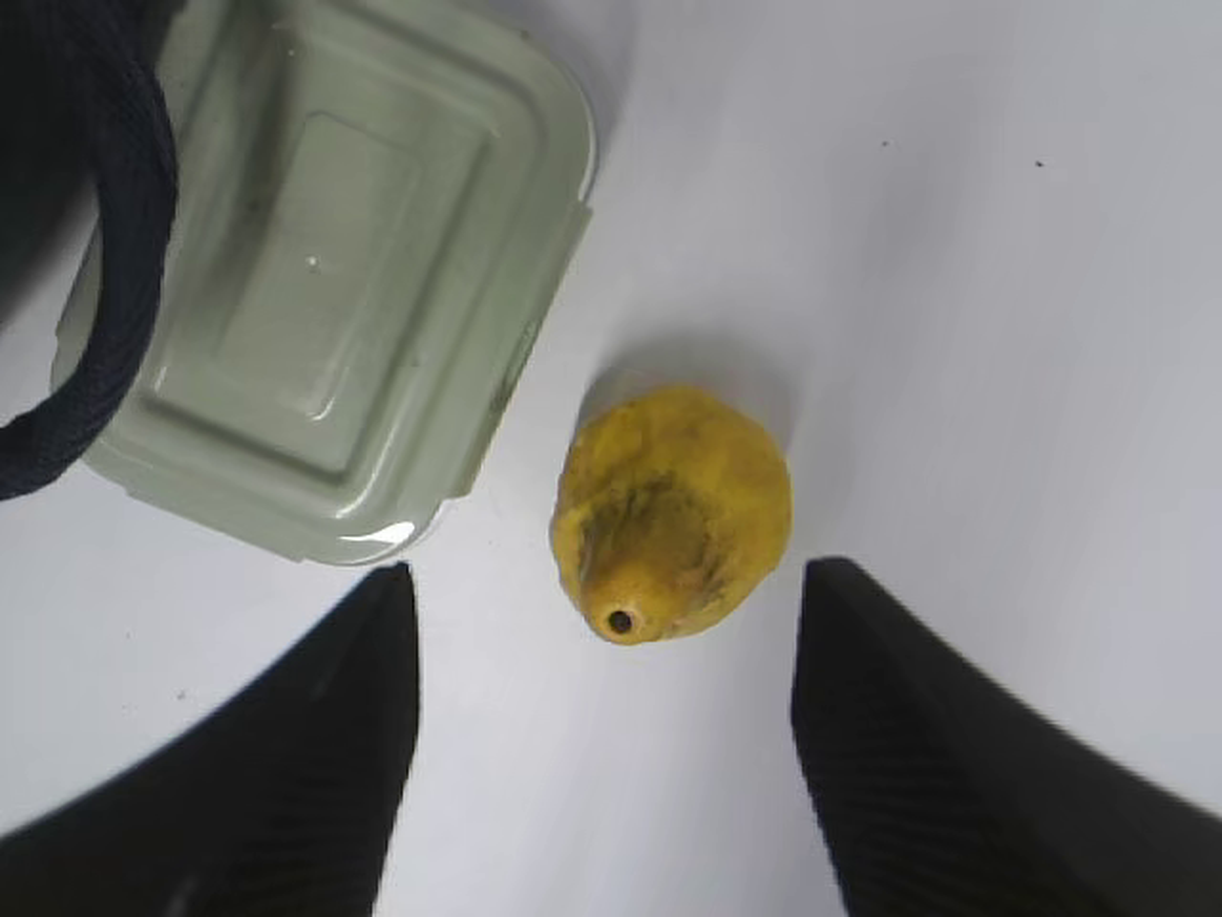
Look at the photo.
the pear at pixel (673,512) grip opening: 7cm
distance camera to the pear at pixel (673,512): 23cm
